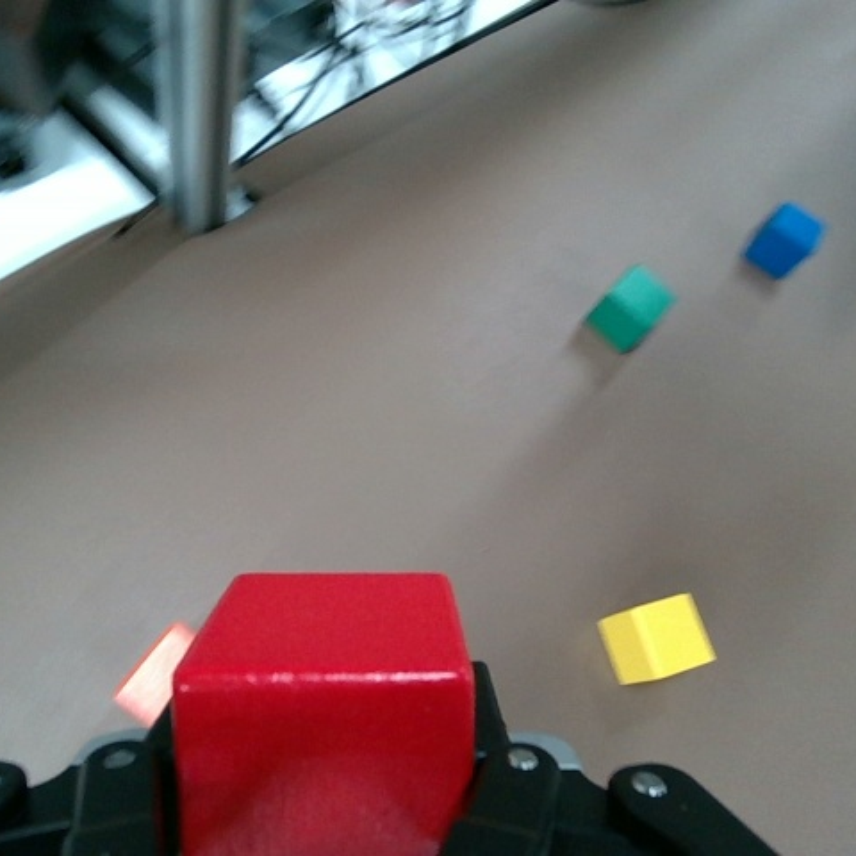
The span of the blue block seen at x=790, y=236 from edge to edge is 55 millimetres.
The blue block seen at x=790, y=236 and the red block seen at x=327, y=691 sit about 748 millimetres from each other.
